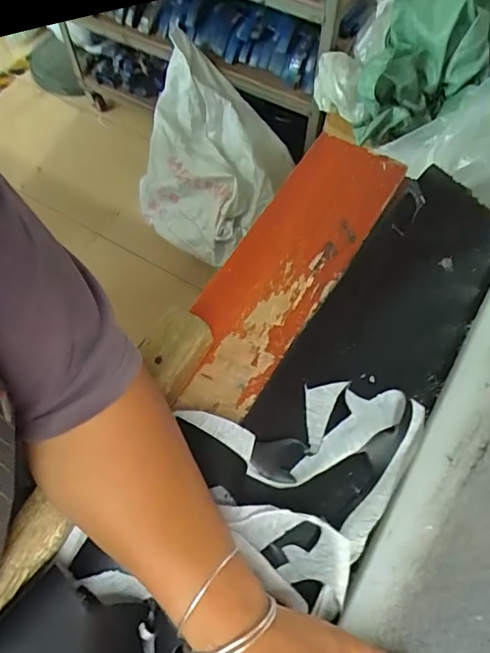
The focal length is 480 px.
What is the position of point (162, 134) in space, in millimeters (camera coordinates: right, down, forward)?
(-232, -541, 1361)

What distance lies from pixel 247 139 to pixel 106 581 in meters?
1.227

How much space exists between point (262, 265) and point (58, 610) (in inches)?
12.86

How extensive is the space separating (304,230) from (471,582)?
1.106ft

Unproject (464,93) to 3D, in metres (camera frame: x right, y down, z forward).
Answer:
(0.455, -0.484, 1.001)

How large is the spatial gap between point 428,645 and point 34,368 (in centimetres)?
31.7

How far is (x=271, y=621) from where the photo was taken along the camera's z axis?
304 millimetres

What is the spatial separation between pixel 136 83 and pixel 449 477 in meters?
1.567

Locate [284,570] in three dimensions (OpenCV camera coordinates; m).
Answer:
(0.031, 0.191, 0.377)

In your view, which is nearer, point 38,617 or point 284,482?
point 38,617

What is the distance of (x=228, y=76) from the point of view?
129.4 centimetres

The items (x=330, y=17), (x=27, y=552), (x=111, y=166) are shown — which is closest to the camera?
(x=27, y=552)

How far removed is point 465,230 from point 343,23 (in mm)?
980

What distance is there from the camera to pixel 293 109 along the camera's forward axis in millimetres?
1317

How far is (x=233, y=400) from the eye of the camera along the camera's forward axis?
426mm

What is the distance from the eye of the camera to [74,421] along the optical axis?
0.308 metres

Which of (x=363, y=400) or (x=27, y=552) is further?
(x=363, y=400)

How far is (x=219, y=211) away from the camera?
1335 mm

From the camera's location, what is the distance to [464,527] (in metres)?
0.361

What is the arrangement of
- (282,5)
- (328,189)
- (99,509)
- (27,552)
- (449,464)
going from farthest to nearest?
(282,5)
(328,189)
(449,464)
(27,552)
(99,509)

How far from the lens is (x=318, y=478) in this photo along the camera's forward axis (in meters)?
0.407

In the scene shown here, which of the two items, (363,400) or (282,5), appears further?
(282,5)

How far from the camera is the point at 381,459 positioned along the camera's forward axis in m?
0.417
